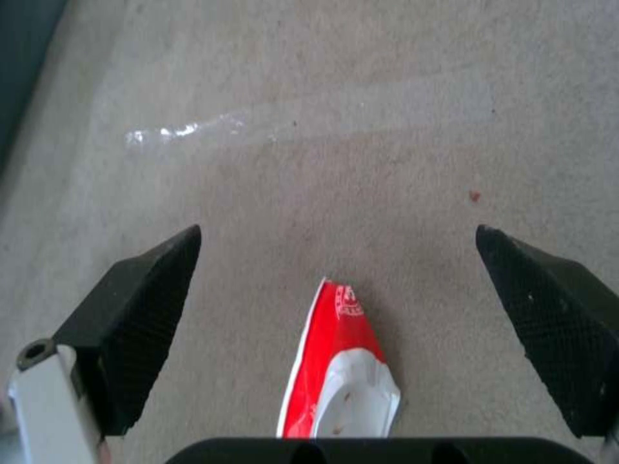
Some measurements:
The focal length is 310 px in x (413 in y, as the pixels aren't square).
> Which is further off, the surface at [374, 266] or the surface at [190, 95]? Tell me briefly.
The surface at [190, 95] lies farther out.
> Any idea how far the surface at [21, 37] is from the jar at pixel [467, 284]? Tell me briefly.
I can't spot any jar.
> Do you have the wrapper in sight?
yes
